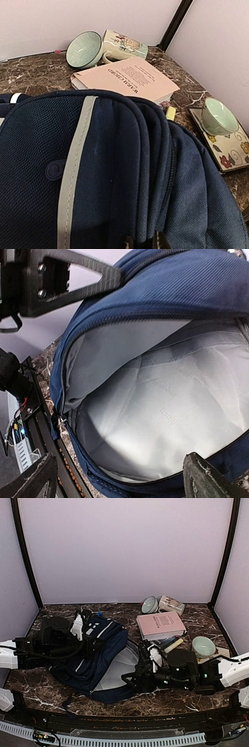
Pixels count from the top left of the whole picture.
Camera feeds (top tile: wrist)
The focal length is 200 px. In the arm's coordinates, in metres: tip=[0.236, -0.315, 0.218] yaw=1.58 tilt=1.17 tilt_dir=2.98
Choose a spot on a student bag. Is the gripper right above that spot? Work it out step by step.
Student bag: pixel (132, 170)
Spot straight below the gripper: (143, 240)
Error right in the picture ≈ -0.013 m
Error up in the picture ≈ 0.031 m
Picture right, in the arm's axes = (cos(yaw), sin(yaw)) = (cos(1.58), sin(1.58)) = (-0.009, 1.000)
Picture up, in the arm's axes = (-sin(yaw), cos(yaw)) = (-1.000, -0.009)
Move = error right · picture right + error up · picture up = -0.013 · (-0.009, 1.000) + 0.031 · (-1.000, -0.009) = (-0.031, -0.013) m
Target = tip + move = (0.236, -0.315) + (-0.031, -0.013) = (0.205, -0.328) m
Distance to move = √((-0.031)² + (-0.013)²) = 0.034 m
Lined up (within 0.02 m)? 0.034 ≥ 0.02, so no
